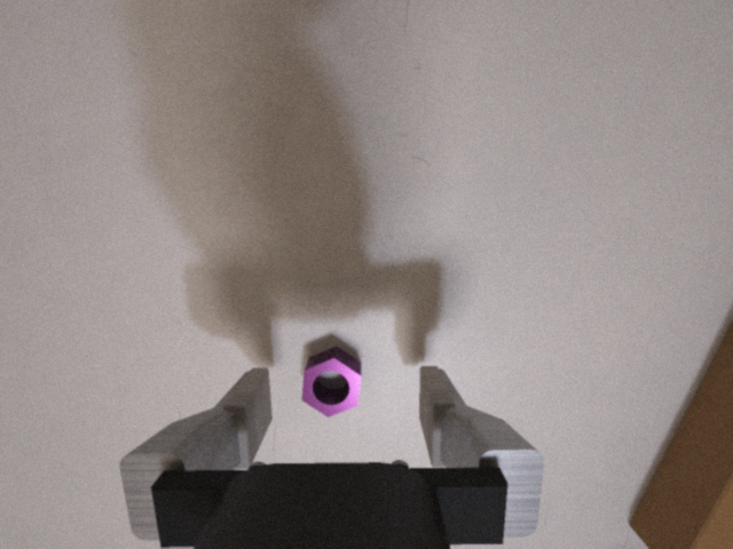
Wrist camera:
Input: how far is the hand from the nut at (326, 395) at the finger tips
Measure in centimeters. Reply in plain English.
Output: The Euclidean distance from the gripper fingertips to the nut at (326, 395) is 2.4 centimeters.
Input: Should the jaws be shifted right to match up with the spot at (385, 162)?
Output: Yes.
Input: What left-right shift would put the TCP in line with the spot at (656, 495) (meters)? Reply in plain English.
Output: The left-right offset of the spot at (656, 495) with respect to the end effector is 0.159 meters to the right.
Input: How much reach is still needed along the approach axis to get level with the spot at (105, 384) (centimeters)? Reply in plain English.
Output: Depth-wise, along the approach, the spot at (105, 384) lies in front of the fingers by 2.4 centimeters.
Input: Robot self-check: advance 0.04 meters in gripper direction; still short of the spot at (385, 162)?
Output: No.
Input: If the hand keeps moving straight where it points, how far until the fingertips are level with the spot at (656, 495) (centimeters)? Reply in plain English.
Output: Along where the gripper points, the separation between its tips and the spot at (656, 495) is 1.9 centimeters.
